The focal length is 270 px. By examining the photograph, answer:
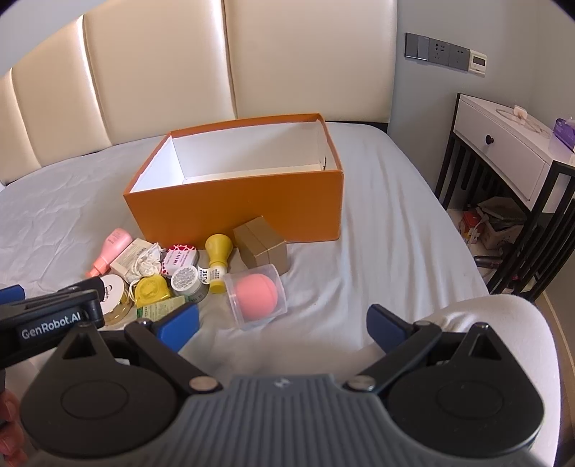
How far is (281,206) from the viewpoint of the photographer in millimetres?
333

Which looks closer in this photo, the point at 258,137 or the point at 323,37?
the point at 258,137

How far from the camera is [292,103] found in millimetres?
670

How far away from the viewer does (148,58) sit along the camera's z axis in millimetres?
551

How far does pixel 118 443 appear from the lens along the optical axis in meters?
0.032

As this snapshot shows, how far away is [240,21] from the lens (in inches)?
19.58

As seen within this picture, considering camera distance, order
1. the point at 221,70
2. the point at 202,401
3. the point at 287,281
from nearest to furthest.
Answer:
the point at 202,401 < the point at 287,281 < the point at 221,70

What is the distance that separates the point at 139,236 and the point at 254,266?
23.9 cm

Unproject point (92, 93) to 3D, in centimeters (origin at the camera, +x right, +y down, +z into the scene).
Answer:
(-62.3, -48.8, 59.9)

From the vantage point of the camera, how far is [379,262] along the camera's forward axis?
1.139 ft

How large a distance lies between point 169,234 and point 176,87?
524mm

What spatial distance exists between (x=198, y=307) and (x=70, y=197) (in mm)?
573

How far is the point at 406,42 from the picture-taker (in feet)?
1.887

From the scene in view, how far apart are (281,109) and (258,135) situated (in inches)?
11.04

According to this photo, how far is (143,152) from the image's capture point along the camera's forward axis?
2.206 ft

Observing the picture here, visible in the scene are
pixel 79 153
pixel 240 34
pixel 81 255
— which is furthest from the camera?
pixel 79 153

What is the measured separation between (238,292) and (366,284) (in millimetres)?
161

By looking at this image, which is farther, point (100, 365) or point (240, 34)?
point (240, 34)

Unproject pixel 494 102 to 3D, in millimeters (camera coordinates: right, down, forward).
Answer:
(725, -490, 623)

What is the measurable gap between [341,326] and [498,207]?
96.7 cm

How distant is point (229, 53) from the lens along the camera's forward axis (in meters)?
0.574

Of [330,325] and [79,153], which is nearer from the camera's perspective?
[330,325]

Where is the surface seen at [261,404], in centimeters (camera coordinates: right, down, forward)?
(-0.5, 3.2, 4.7)
